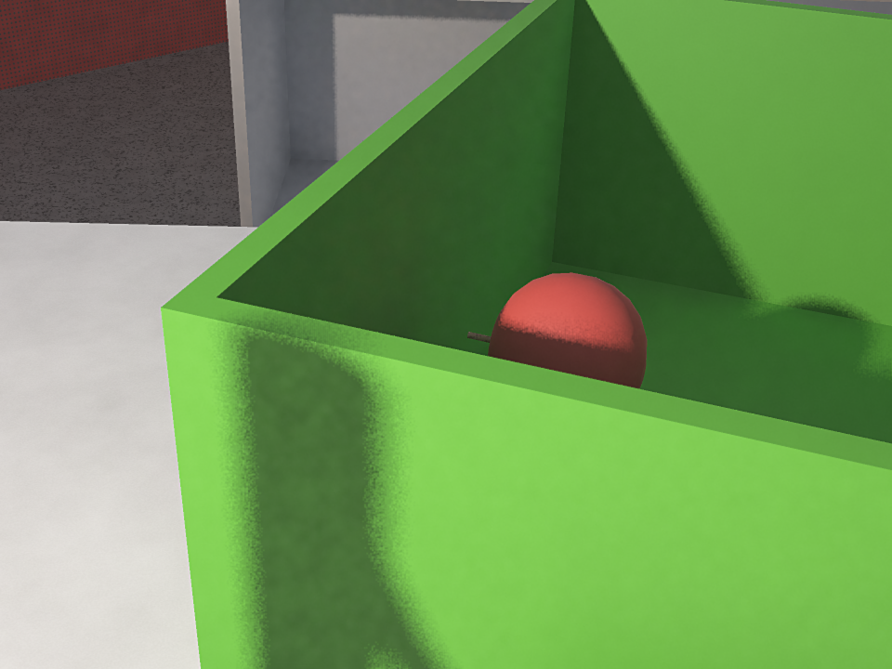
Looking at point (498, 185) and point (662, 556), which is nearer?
point (662, 556)

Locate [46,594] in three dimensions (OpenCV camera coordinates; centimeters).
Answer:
(-15.5, 10.1, 44.1)

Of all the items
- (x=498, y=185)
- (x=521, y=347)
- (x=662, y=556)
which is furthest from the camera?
(x=498, y=185)

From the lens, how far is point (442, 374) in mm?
273

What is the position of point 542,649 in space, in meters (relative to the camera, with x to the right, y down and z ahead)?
(0.026, 0.084, 0.305)

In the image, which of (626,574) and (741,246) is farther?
(741,246)

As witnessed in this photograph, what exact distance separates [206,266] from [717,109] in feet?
1.011

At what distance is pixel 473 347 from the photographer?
55.8 cm

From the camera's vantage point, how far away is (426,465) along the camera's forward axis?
11.35 inches

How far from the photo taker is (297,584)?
326mm

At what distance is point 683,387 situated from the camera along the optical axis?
57.6 centimetres

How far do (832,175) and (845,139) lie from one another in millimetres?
21

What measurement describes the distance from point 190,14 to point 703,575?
161.82 inches

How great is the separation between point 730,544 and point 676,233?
1.342ft

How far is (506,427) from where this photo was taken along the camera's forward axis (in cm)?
27.4

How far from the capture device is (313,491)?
0.307m

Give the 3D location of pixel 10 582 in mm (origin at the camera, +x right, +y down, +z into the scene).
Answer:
(-171, 97, 446)

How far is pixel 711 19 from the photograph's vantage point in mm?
593

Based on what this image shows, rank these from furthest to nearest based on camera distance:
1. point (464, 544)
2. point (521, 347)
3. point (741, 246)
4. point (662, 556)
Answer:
point (741, 246) → point (521, 347) → point (464, 544) → point (662, 556)

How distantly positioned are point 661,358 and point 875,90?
174 mm

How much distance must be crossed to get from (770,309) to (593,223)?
113 millimetres

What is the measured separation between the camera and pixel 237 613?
342 mm
